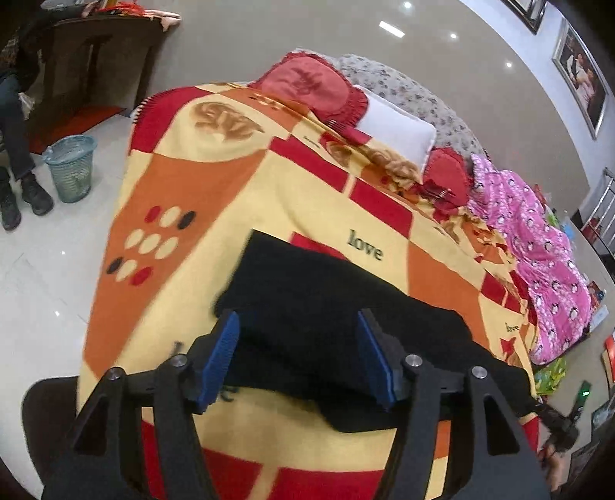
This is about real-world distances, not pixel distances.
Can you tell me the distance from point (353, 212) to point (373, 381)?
10.73 inches

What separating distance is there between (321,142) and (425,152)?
0.46 metres

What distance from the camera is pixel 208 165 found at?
34.8 centimetres

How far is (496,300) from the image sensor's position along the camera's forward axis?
0.43 metres

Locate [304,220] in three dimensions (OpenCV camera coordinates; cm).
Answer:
(-0.3, -3.6, 29.2)

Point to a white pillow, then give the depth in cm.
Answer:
(397, 127), 76.9 cm

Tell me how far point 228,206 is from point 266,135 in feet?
0.53

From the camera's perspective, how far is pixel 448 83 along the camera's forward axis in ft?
2.70

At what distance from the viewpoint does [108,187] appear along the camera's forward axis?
0.81 m

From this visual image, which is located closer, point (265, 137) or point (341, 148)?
point (265, 137)

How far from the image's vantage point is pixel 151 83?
1063mm

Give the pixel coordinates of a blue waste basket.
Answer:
[73, 165]

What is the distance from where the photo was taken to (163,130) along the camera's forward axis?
0.37 meters

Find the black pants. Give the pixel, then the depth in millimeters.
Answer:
(308,308), 168 millimeters

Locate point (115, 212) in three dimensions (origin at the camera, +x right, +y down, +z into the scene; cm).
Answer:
(-33.3, -6.7, 31.0)

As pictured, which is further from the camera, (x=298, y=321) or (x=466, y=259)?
(x=466, y=259)

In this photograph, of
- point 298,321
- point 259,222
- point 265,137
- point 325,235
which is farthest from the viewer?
point 265,137

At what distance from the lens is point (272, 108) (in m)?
0.64

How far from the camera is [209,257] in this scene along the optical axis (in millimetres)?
196

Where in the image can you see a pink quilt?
[540,247]

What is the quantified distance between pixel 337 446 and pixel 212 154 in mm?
427
